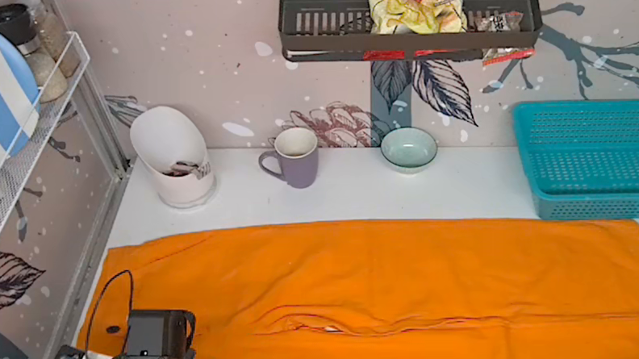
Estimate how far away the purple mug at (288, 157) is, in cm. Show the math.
True size ≈ 11.9 cm
Opposite edges: (258, 157), (319, 157)
Size in pixels = 319 - 258 = 61 px
Focal length ≈ 590 px
Depth = focal length × true size / size in pixels = 590 × 11.9 / 61 = 115.1 cm
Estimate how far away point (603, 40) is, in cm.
110.2
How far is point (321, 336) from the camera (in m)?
0.96
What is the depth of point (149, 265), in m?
1.07
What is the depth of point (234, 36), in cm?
107.4
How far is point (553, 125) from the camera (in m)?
1.21
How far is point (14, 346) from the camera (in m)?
0.93
